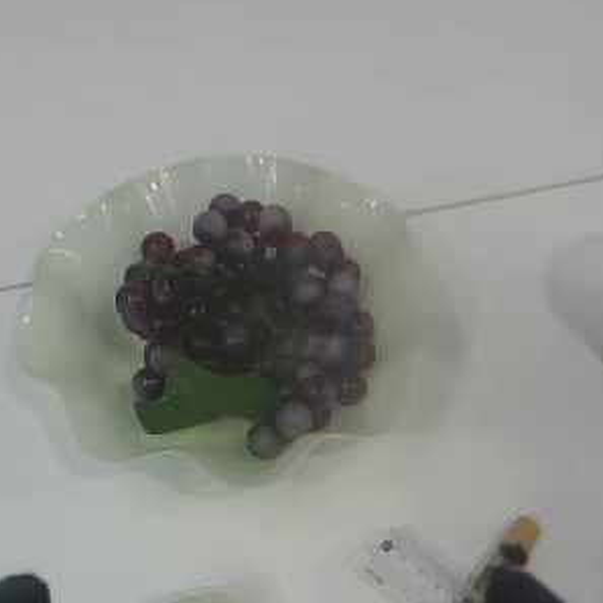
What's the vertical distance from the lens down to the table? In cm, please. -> 44.9 centimeters
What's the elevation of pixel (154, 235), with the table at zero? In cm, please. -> 5.4 centimeters
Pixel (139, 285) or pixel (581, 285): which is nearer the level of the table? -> pixel (581, 285)
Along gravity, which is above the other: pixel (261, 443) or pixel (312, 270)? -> pixel (312, 270)
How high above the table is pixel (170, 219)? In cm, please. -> 4.1 centimeters
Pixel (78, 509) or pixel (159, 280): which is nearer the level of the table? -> pixel (78, 509)
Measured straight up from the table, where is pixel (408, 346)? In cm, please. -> 3.8 centimeters
